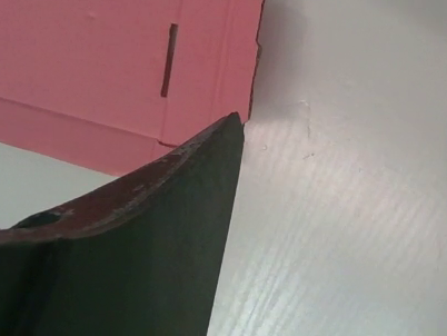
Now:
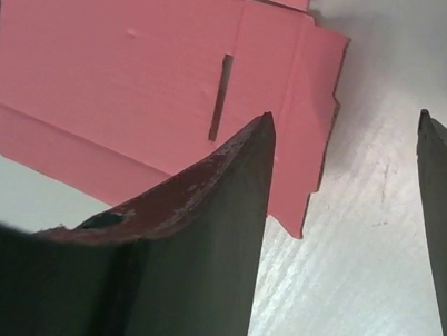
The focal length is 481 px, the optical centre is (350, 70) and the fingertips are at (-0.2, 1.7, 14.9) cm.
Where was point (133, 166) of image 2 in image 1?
[98, 130]
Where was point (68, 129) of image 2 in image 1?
[39, 105]
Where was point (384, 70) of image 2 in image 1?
[296, 19]
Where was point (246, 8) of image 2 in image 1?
out of view
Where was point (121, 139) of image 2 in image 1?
[87, 107]
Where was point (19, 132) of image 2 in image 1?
out of view
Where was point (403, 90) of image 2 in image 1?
[312, 33]
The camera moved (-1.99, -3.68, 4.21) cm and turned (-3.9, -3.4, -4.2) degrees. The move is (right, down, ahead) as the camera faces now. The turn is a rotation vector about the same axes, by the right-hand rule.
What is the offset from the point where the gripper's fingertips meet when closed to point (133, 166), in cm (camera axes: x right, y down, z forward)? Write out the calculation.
Match in image 1: (98, 130)
Lens distortion: small
With the camera's turn undone = (98, 130) rotated by (3.9, 3.4, 4.2) degrees = (132, 79)
Parallax in y = 79 - 166 = -87 px
Pixels from centre = 79 - 70 = 9 px
Depth = (focal length * move down - pixels from centre * move ahead) / parallax = (481 * (-3.68) - 9 * 4.21) / (-87) = (-1770.08 - 37.89) / (-87) = -1807.97 / (-87) = 20.8 cm
Right of the camera = (x - centre x) * depth / focal length = (133 - 350) * 20.8 / 481 = -9.4 cm
Down from the camera = (y - centre y) * depth / focal length = (166 - 70) * 20.8 / 481 = 4.2 cm
Offset = (right, down, depth) - fingertips = (-9.4, 4.2, 20.8) - (-0.2, 1.7, 14.9) = (-9.2, 2.5, 5.9) cm
Is that point where the fingertips would close? no
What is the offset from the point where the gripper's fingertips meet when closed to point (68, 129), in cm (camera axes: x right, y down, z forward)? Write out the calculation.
Match in image 1: (39, 105)
Lens distortion: small
With the camera's turn undone = (39, 105) rotated by (3.9, 3.4, 4.2) degrees = (78, 51)
Parallax in y = 51 - 129 = -78 px
Pixels from centre = 51 - 70 = -19 px
Depth = (focal length * move down - pixels from centre * move ahead) / parallax = (481 * (-3.68) - (-19) * 4.21) / (-78) = (-1770.08 - (-79.99)) / (-78) = -1690.09 / (-78) = 21.7 cm
Right of the camera = (x - centre x) * depth / focal length = (68 - 350) * 21.7 / 481 = -12.7 cm
Down from the camera = (y - centre y) * depth / focal length = (129 - 70) * 21.7 / 481 = 2.7 cm
Offset = (right, down, depth) - fingertips = (-12.7, 2.7, 21.7) - (-0.2, 1.7, 14.9) = (-12.5, 1.0, 6.8) cm
Is that point where the fingertips would close? no
